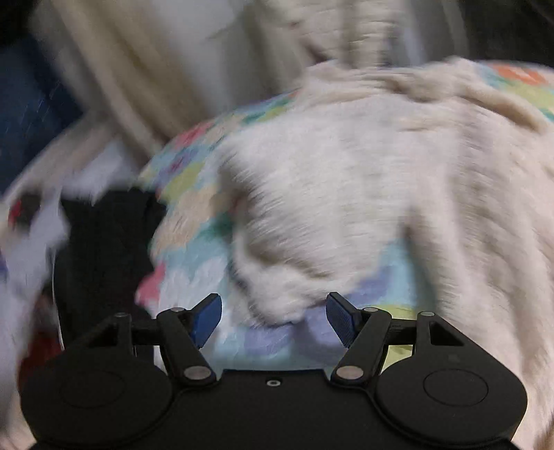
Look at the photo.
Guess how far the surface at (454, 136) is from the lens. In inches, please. About 9.3in.
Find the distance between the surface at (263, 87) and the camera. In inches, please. Roughly 47.9in.
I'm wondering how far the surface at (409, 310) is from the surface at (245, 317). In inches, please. Estimated: 5.4in.
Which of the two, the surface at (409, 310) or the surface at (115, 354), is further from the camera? That would be the surface at (409, 310).
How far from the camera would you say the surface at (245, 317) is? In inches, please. 8.8in from the camera.
